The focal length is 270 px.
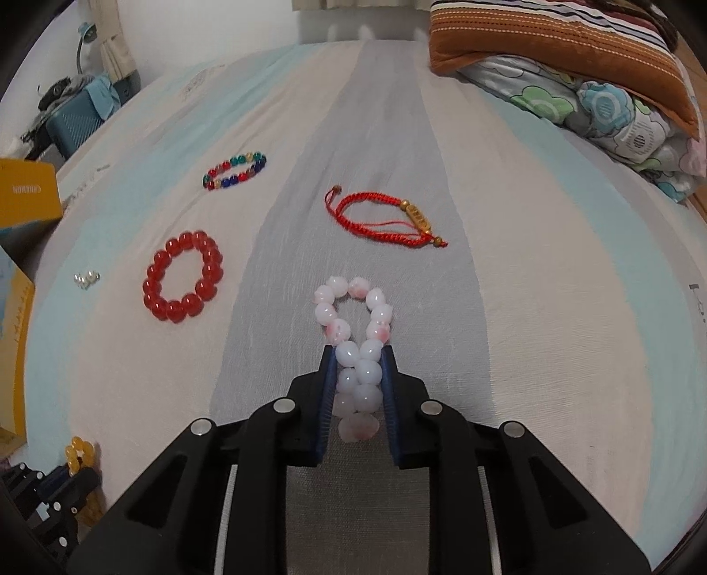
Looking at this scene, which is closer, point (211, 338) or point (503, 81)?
point (211, 338)

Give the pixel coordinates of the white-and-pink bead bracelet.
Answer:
(354, 310)

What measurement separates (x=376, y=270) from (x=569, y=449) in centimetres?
16.5

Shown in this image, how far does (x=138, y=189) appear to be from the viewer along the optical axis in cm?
25.0

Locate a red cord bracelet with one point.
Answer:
(385, 217)

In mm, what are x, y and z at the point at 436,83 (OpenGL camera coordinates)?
(162, 440, -447)

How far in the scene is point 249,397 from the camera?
12.5cm

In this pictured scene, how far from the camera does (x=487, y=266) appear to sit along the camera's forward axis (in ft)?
0.557

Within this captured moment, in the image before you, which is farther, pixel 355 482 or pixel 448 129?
pixel 448 129

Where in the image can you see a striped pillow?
(575, 67)

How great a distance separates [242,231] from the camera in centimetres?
19.1

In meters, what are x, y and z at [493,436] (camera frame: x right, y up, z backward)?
(0.042, -0.047, -0.070)

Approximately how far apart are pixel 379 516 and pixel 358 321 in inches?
4.09

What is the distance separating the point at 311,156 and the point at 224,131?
196 mm

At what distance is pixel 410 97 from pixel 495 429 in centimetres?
48.5

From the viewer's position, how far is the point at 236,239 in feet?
0.613

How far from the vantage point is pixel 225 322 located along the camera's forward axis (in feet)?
0.487

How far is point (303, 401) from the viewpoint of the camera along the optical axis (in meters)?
0.084

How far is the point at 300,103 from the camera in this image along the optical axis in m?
0.369

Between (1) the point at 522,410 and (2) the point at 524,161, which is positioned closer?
(1) the point at 522,410
